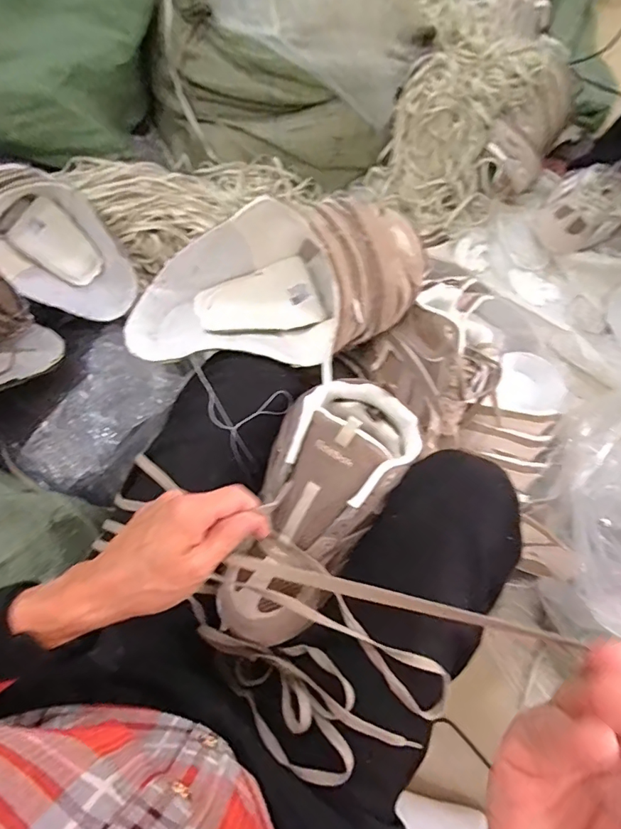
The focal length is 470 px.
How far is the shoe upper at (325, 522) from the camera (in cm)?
40.2
